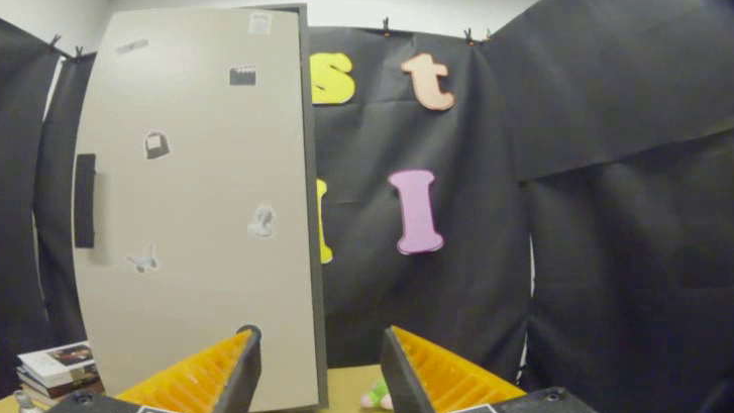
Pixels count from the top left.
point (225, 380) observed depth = 9.4 centimetres
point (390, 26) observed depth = 114.4 centimetres
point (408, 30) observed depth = 112.7 centimetres
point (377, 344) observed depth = 95.6 centimetres
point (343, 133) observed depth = 105.4 centimetres
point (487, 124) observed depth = 106.5 centimetres
